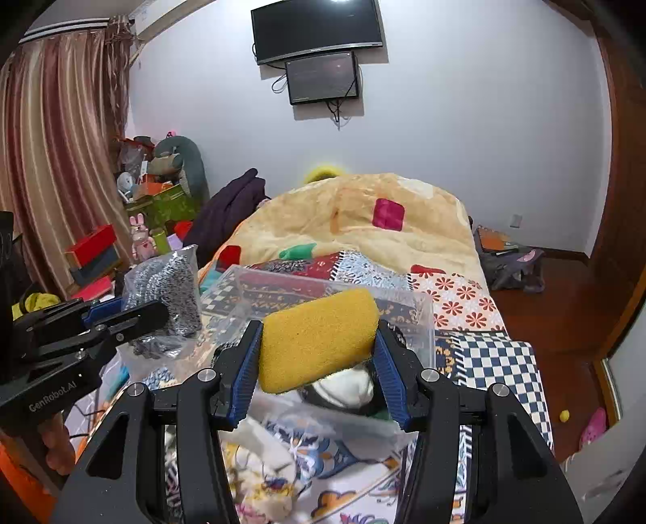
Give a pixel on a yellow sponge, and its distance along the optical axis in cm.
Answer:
[316, 337], 10.5 cm

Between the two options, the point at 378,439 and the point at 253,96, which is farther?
the point at 253,96

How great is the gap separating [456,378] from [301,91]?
143.8cm

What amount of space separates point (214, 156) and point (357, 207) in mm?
1362

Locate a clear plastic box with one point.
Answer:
(419, 318)

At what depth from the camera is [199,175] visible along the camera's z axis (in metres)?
1.558

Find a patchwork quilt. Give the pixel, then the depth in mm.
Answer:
[460,306], 407 mm

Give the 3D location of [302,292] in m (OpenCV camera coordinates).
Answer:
(-0.017, 0.031, 0.313)

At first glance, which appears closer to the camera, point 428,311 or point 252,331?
point 252,331

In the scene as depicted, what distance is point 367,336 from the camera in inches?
4.28

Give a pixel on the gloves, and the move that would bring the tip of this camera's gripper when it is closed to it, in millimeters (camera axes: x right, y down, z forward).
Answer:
[170, 290], offset (-96, -22, 14)

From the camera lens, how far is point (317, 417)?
163 millimetres

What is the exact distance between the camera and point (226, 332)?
30.9 cm

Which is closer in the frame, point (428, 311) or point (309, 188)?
point (428, 311)

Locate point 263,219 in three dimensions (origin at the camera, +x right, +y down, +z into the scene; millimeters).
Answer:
(-165, -155, 779)

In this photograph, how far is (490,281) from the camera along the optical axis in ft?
3.698

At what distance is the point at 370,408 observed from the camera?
0.178 m

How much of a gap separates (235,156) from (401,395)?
175.1 cm

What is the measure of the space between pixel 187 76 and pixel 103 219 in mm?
1198

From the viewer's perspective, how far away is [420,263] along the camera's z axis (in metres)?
0.534

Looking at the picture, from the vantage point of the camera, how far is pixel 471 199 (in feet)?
4.216
